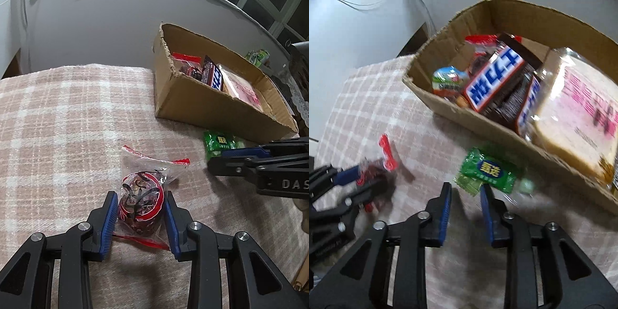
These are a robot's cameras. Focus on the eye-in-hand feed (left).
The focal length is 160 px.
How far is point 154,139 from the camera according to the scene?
0.163 meters

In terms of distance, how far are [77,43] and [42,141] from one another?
0.549m

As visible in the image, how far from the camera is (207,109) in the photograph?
0.526 ft

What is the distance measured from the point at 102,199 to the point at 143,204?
44 mm

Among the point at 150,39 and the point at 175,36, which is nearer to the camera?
the point at 175,36

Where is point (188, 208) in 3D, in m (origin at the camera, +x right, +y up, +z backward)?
(0.032, -0.050, -0.141)

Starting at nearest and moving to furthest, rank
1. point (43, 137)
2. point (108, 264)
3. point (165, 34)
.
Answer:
point (108, 264)
point (43, 137)
point (165, 34)

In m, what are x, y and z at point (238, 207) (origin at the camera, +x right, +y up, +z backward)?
(0.098, -0.060, -0.161)

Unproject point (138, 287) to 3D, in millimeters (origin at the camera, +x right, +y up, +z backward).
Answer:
(-10, -105, -94)

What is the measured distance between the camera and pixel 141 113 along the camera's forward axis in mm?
173

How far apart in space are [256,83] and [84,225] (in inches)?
15.95

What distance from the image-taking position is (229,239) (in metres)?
0.071

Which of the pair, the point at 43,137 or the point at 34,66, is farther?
the point at 34,66

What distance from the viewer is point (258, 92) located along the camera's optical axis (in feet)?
0.964

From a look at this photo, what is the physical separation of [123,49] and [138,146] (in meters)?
0.582

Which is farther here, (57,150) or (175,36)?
(175,36)

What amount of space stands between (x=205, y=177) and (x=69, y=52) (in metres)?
0.640

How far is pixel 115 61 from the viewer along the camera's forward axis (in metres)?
0.588

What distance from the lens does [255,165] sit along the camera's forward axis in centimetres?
9.7

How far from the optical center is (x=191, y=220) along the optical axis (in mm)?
85

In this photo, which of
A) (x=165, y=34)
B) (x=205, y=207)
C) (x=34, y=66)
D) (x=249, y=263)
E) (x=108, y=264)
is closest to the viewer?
(x=249, y=263)

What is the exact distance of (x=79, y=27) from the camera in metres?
0.394

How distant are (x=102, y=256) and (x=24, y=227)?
8.2 centimetres
